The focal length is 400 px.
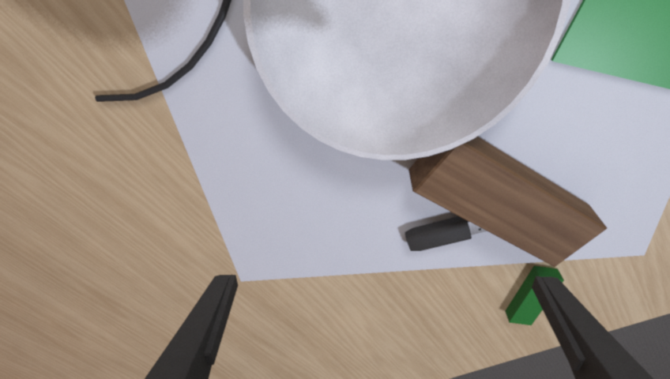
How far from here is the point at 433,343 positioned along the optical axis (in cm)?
35.1

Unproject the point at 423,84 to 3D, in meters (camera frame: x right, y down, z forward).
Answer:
(0.046, -0.054, 0.206)

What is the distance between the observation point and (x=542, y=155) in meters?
0.235

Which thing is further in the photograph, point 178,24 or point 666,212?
point 666,212

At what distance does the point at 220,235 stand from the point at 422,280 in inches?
6.11

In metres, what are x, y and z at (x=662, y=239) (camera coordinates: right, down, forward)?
(0.223, 0.034, 0.270)

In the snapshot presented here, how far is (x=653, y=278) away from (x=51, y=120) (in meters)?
0.420

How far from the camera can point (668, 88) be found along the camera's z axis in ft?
0.683

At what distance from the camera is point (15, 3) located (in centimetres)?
19.9

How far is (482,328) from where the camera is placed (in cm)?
33.6

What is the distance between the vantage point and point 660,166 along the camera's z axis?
23.5 centimetres

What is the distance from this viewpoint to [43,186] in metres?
0.267

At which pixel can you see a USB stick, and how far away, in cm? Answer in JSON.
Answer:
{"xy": [441, 234], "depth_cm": 26.0}

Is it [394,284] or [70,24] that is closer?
[70,24]

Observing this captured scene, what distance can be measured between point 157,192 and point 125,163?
0.027 m

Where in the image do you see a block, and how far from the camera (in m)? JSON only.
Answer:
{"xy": [506, 200], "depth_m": 0.224}

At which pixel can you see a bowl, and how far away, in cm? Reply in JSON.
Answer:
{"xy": [400, 67], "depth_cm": 20.4}

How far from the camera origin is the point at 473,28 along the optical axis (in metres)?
0.190

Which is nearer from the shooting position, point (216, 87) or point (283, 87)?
point (283, 87)

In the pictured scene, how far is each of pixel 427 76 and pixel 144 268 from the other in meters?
0.253
